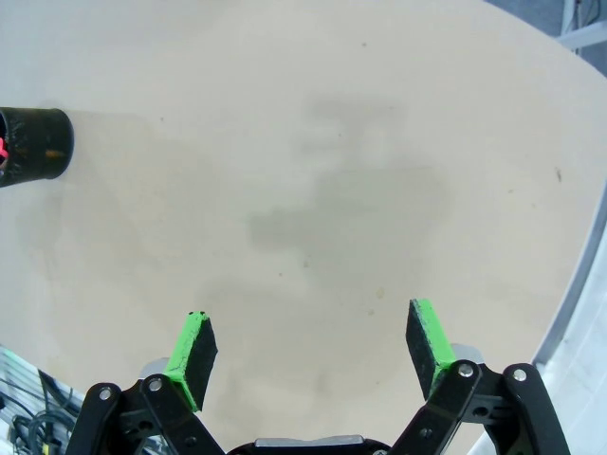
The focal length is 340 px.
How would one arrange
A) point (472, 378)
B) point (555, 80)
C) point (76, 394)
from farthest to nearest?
point (76, 394)
point (555, 80)
point (472, 378)

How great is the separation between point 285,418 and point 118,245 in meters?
0.27

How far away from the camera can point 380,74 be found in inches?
10.99

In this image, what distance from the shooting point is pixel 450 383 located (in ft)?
0.28

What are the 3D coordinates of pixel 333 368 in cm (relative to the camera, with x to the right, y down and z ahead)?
(3.1, 14.3, 34.7)

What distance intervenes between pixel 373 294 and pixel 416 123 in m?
0.17

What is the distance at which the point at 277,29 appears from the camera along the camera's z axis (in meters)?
0.27

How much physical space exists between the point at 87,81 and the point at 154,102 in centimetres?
9.2

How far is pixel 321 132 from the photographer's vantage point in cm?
29.4

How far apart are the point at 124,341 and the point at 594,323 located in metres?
1.31

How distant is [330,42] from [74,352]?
0.47 metres

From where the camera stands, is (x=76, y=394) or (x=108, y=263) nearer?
(x=108, y=263)

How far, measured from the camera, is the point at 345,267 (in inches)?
12.62

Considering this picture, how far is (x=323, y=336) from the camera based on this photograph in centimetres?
33.8

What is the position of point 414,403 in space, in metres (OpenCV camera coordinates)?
(0.130, 0.198, 0.356)

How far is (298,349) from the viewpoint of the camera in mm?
343

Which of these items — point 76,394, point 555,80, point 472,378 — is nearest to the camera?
point 472,378

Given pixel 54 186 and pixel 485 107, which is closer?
pixel 485 107

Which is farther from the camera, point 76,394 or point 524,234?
point 76,394

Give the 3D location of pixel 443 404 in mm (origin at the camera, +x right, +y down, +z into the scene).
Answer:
(37, 45, 79)

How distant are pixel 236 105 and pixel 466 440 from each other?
494 mm

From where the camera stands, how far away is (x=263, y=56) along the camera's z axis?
28.0 cm

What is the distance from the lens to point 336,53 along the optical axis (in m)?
0.28
